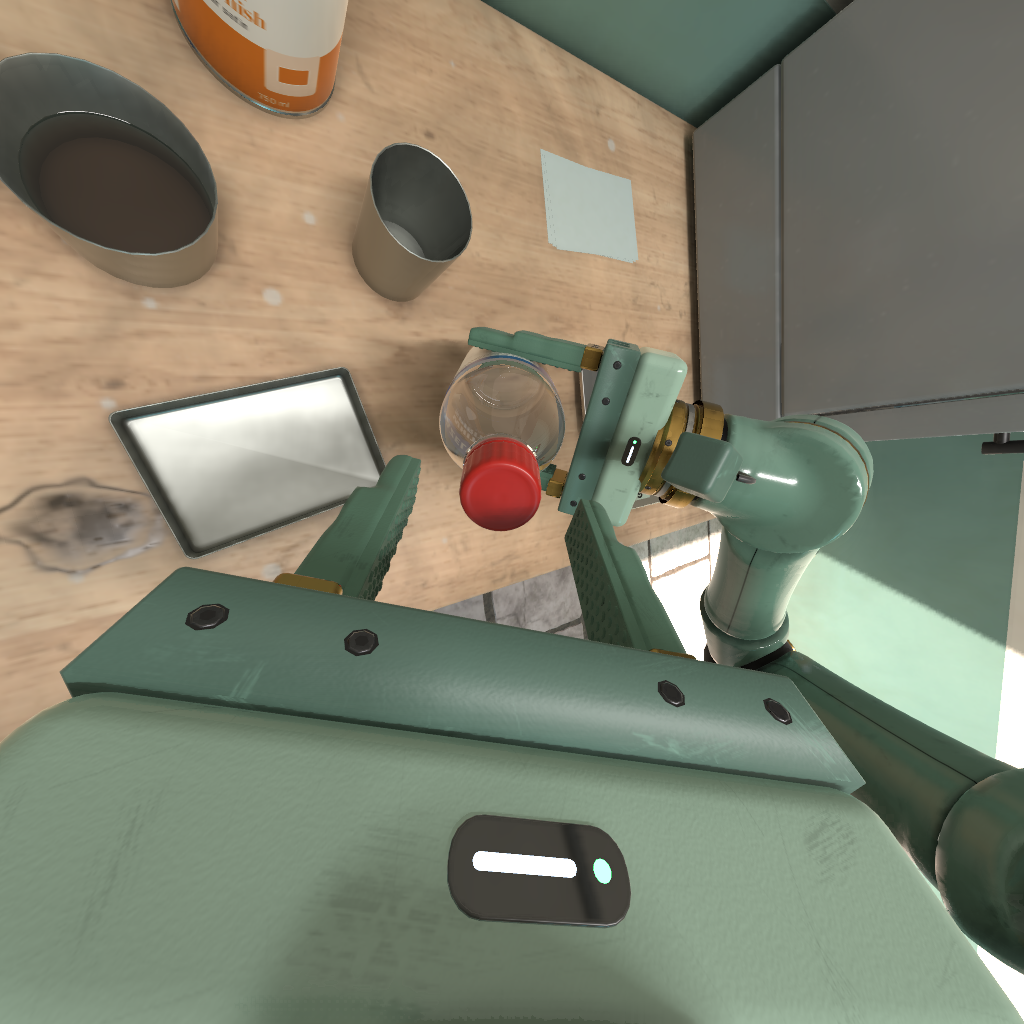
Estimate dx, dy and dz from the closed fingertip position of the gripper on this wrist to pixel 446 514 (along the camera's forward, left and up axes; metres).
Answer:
(0.261, 0.065, -0.007)

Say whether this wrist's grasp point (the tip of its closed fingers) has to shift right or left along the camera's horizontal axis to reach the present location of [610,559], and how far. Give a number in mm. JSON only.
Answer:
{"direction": "right", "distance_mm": 37}

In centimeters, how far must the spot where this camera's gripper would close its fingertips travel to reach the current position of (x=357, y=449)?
25.5

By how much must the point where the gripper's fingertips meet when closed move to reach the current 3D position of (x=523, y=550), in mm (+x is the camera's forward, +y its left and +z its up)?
(319, -20, -52)

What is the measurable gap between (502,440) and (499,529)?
1.49 inches

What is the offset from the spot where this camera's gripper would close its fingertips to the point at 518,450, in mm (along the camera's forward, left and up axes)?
(7, -9, 21)

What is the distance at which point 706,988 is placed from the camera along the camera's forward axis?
0.04 metres

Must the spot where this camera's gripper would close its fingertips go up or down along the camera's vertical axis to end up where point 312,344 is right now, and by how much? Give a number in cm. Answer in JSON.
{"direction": "up", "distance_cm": 14.1}

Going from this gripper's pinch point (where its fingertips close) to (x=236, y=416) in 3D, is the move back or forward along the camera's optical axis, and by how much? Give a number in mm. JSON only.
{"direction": "forward", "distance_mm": 156}

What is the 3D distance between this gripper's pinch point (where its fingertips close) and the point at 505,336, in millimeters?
136

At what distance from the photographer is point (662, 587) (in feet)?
6.75

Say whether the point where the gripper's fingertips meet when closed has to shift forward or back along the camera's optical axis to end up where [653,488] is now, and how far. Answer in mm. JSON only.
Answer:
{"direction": "forward", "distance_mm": 90}

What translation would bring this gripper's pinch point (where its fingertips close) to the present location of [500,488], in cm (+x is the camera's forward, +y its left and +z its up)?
(0.0, -0.1, 0.5)

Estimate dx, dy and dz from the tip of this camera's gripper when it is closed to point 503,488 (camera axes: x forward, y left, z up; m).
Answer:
(0.000, -0.002, 0.005)

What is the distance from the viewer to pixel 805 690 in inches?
13.03

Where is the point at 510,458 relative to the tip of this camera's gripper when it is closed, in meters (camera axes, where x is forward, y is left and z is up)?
(-0.003, -0.005, 0.016)

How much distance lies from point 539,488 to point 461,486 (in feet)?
0.10

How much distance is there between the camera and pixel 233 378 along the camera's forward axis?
0.31 meters

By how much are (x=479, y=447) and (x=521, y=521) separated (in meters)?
0.04

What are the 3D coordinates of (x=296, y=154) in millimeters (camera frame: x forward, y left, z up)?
(319, 179, 297)
